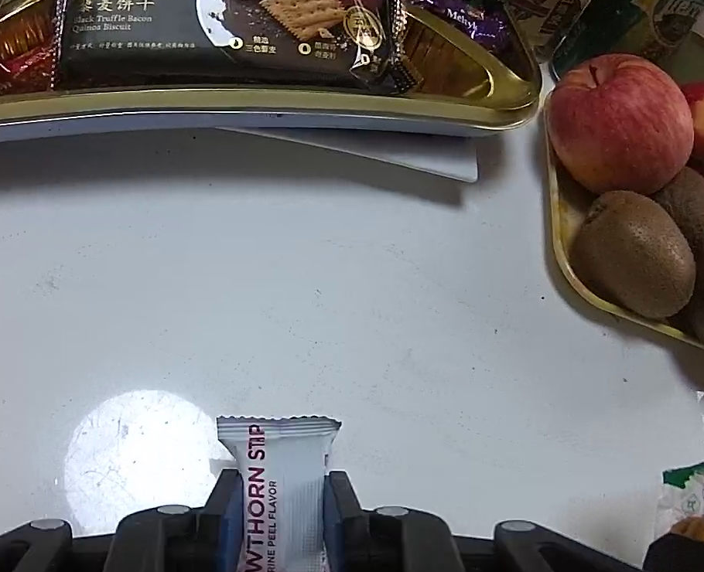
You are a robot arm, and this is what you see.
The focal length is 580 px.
Estimate how far the white hawthorn strip packet at (278,511) lies from the gold snack tray at (206,97) in the physical scene. Use inches. 5.7 inches.
Point (18,571) is how far from point (315,526) (inches)? 3.4 inches.
Give me the range from the camera to point (315,526). Use inches. 5.6 inches.
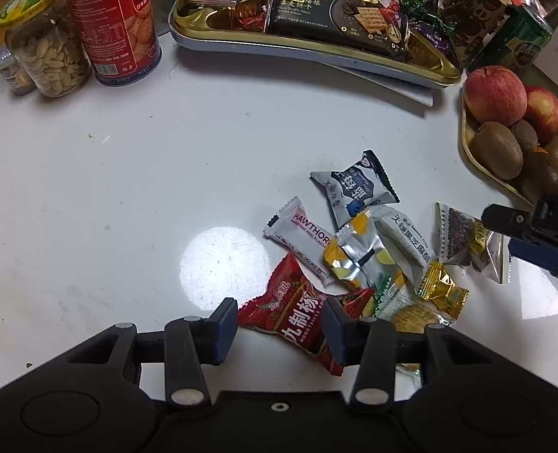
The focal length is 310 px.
Estimate how far the white bench at (110,194) lies from the crinkled red packet at (298,323) in the physical scene. Use inches. 7.0 inches.
Point (102,323) is how far from point (146,120) (inches)? 6.9 inches.
Give me the range from the camera to the white bench at (110,194). Use inches. 9.0 inches.
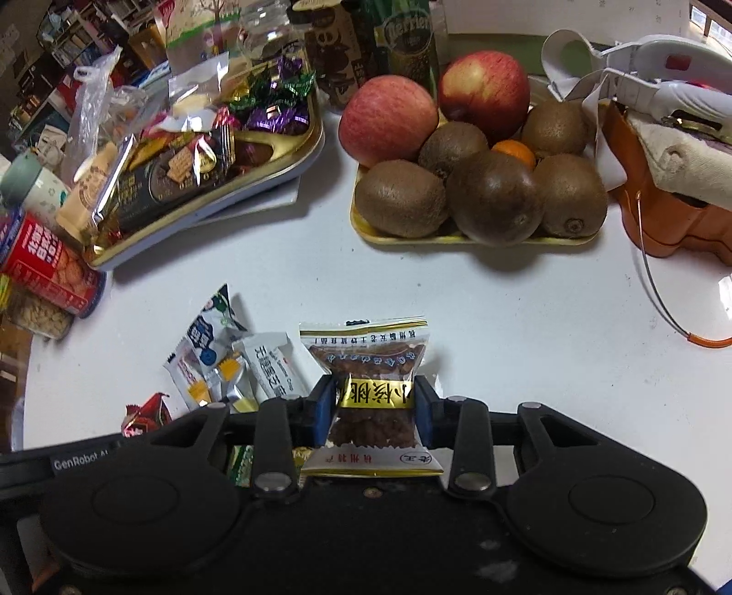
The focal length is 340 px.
Estimate how far the fruit tray at (441,240) lies from point (381,16) in the physical scene. Use inches. 7.4 inches.
Point (398,365) is how far from point (175,137) (inches)? 11.5 inches.
Give me the range from the camera to the fruit tray at (441,240). Use inches. 8.9 inches.
